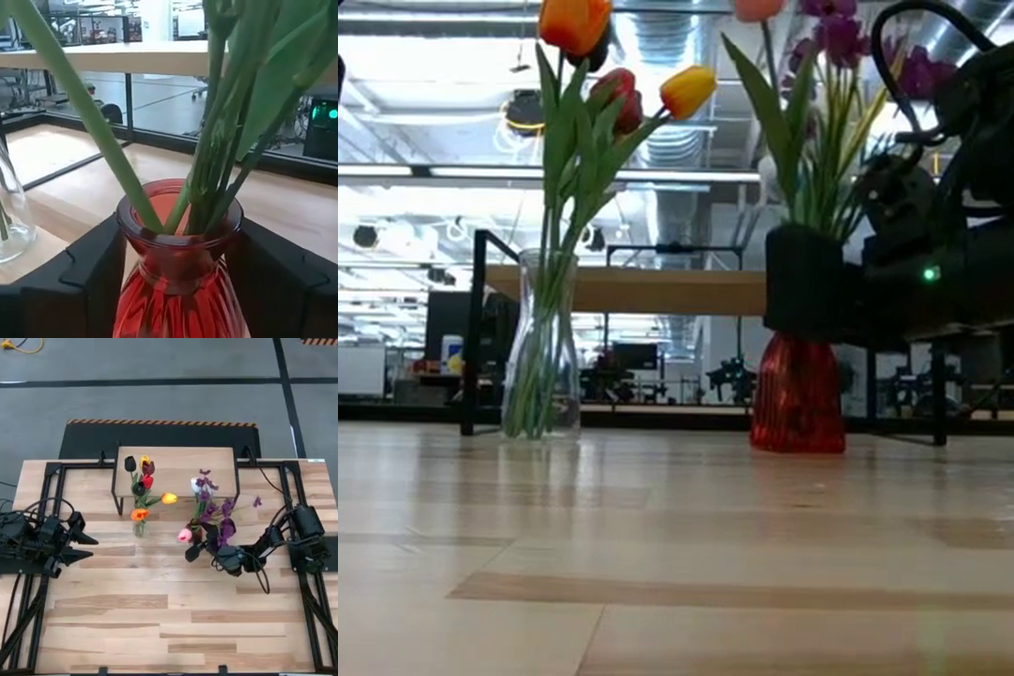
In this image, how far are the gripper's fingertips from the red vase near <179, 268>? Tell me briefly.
roughly 1.0 inches
